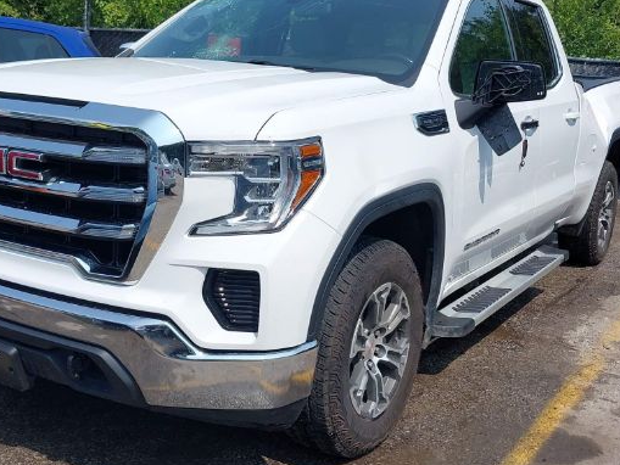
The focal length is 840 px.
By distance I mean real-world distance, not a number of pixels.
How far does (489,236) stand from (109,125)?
2.28 metres

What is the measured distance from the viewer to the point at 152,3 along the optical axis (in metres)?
13.6

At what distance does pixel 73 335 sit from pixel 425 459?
163 cm

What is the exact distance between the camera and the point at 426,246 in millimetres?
3777

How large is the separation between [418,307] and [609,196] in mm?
3829

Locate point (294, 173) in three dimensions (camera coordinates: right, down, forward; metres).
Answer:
(-0.05, -0.20, 2.80)

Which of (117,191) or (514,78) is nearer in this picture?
(117,191)

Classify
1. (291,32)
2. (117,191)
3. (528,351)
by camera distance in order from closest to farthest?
(117,191) → (291,32) → (528,351)

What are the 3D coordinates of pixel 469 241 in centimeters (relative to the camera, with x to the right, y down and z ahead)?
(77, 4, 408)

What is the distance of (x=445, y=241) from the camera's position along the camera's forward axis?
3.79 m

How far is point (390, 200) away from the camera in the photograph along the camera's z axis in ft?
10.6

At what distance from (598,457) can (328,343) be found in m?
1.51

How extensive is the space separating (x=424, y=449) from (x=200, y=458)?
97 cm

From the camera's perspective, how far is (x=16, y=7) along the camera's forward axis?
16313 mm

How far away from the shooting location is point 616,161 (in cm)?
714

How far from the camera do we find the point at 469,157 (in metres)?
3.89

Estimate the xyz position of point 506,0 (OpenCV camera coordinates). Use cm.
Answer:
(116, -137, 490)

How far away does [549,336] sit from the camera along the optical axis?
5294mm

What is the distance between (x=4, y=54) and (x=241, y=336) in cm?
496

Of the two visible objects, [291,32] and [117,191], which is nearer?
[117,191]

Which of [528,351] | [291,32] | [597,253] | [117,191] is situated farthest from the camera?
[597,253]

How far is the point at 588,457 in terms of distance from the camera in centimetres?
376

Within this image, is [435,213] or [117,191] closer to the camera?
[117,191]
